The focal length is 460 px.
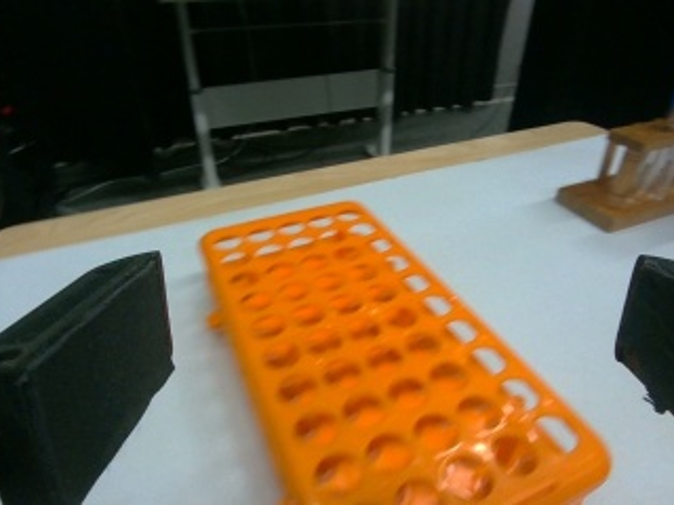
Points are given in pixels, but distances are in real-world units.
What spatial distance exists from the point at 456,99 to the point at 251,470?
8.892 ft

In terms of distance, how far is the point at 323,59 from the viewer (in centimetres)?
205.4

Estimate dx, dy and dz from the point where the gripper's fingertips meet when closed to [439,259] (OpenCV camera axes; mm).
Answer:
(71, -2, 261)

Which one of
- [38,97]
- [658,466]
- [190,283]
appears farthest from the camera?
[38,97]

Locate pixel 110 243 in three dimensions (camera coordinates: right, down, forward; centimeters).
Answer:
(-19.5, -0.8, 39.9)

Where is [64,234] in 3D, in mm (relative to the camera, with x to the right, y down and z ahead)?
(-264, -17, 447)

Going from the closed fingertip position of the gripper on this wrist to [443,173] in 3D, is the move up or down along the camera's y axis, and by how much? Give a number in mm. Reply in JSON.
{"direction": "up", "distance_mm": 96}

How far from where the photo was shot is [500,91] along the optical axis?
2769 mm

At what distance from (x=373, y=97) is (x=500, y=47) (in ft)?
3.779

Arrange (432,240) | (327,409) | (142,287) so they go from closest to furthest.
(142,287), (327,409), (432,240)

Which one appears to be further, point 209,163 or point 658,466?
point 209,163

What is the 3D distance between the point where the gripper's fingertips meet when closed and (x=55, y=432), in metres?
0.075

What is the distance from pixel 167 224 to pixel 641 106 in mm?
1273

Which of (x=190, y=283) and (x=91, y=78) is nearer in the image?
(x=190, y=283)

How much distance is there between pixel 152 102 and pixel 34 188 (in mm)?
681

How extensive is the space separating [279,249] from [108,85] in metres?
1.517

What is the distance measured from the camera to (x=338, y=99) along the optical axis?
73.83 inches

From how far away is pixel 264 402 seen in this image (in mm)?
204

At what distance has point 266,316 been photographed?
24.9 cm

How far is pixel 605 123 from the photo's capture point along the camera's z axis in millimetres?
1303

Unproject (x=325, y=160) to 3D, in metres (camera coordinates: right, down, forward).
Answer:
(-0.051, -0.409, 2.052)

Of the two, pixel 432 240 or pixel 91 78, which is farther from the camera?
pixel 91 78

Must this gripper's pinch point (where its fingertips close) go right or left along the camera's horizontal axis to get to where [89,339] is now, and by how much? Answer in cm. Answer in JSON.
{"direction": "left", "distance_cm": 4.8}

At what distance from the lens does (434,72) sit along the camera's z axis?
247.7cm

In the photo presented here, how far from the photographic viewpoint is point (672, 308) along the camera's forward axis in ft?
0.236

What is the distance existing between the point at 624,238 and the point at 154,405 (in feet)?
1.298

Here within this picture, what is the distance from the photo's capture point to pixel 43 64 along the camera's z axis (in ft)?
5.322
